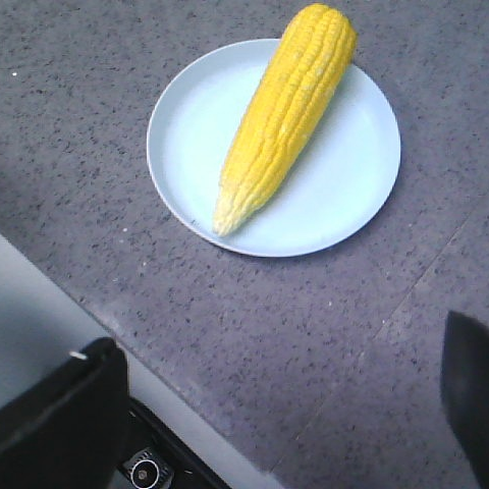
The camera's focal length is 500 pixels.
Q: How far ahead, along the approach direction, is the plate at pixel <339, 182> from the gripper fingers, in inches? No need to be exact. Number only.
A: 11
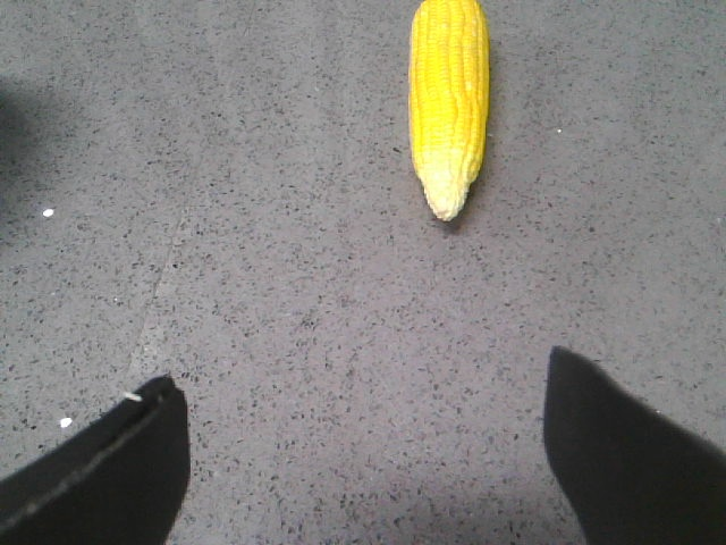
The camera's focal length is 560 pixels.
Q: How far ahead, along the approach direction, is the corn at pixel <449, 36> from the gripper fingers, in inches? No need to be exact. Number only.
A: 11
